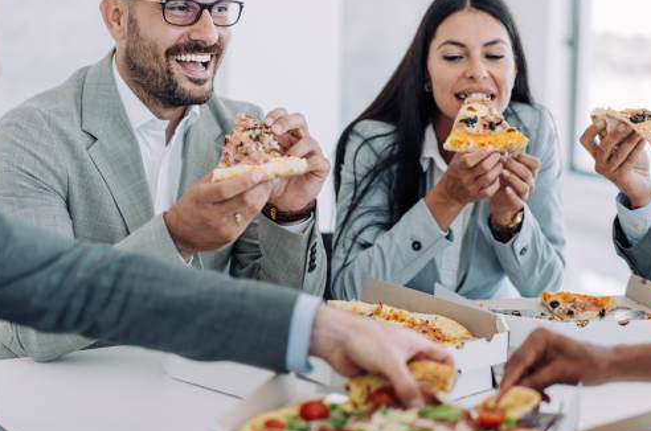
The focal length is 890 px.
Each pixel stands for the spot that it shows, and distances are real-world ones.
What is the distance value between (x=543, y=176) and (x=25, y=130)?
1591 millimetres

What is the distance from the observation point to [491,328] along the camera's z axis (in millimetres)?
1878

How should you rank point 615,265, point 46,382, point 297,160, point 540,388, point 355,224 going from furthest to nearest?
point 615,265, point 355,224, point 297,160, point 46,382, point 540,388

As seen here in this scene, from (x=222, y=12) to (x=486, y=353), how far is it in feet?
4.35

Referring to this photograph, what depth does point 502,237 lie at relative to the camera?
2.65 meters

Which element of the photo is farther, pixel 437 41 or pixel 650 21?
pixel 650 21

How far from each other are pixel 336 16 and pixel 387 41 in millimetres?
928

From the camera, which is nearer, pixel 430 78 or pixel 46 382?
pixel 46 382

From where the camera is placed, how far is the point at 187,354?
1.49 metres

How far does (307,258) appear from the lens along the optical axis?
2397 millimetres

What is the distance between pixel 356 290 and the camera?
101 inches

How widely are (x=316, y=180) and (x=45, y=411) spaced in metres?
0.97

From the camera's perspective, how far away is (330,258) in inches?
112

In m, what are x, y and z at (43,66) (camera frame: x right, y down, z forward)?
(-1.60, -0.84, 5.09)

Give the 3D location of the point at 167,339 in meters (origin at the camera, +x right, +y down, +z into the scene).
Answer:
(-0.26, 0.21, 1.49)

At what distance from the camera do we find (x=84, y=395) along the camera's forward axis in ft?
5.93

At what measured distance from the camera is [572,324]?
1.85 metres

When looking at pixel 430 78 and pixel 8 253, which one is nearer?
pixel 8 253

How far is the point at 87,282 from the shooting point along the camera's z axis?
152 cm

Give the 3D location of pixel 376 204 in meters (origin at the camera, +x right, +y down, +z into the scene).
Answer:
(0.16, -0.04, 2.78)

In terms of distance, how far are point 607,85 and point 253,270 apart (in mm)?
5866

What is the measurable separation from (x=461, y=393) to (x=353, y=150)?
1.24m

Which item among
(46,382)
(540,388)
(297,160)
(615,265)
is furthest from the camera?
(615,265)
